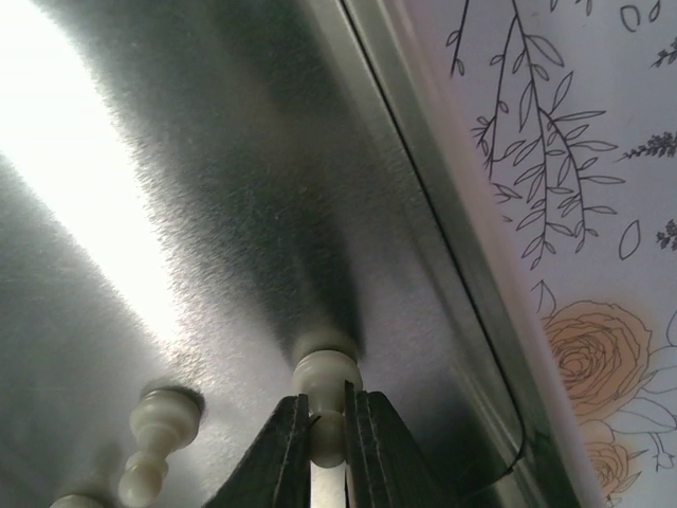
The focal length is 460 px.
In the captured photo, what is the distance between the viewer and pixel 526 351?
11.3 centimetres

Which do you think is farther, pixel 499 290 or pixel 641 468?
pixel 641 468

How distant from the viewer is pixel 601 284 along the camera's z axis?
0.107 m

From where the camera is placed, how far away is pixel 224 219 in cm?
9.0

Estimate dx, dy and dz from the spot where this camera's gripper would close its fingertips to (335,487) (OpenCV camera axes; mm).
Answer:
(0, 26, 23)

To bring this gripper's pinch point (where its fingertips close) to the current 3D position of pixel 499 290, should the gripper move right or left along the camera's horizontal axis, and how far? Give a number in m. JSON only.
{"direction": "right", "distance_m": 0.038}

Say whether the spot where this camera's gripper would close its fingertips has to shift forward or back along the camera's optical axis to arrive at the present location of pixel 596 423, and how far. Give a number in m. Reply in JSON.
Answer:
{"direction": "forward", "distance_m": 0.030}

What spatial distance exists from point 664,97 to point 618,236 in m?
0.029

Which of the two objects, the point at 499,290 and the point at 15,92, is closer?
the point at 15,92

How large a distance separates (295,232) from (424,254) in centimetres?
2.8

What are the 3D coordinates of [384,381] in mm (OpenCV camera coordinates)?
(11, 31, 109)

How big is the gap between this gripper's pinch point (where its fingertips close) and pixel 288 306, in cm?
2.6

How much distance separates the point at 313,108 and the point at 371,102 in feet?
0.036

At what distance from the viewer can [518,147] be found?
0.092m

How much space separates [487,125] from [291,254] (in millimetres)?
47

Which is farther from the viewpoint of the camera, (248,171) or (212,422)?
(212,422)

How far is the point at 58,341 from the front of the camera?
0.323 ft

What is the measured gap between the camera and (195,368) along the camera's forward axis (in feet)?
0.341

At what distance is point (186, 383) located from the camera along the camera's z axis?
4.16 inches

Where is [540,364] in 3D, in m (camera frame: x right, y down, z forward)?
(0.051, 0.028, 0.115)

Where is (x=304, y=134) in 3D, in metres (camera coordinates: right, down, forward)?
(-0.007, -0.022, 0.085)

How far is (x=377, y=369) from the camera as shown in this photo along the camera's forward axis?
4.25 inches

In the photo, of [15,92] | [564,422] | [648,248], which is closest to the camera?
[15,92]

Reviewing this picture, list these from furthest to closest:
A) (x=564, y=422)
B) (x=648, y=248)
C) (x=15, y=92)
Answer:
1. (x=564, y=422)
2. (x=648, y=248)
3. (x=15, y=92)

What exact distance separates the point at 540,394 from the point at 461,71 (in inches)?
3.26

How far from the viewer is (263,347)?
10.3cm
